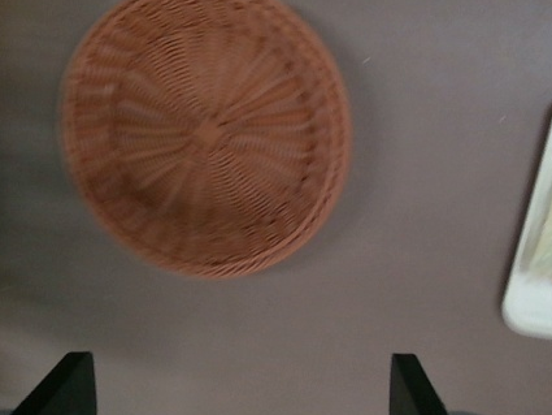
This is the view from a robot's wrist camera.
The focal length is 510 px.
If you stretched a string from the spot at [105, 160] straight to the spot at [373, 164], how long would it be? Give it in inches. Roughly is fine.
Somewhere around 11 in.
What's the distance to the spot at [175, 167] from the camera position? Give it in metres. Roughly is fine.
That's 0.55 m.
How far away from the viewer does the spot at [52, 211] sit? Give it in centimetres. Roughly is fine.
Roughly 60 cm.
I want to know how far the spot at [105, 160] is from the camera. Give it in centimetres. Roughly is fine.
About 55 cm.
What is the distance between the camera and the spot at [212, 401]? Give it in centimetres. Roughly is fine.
Estimated at 64 cm.
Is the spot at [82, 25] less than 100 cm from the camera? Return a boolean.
True
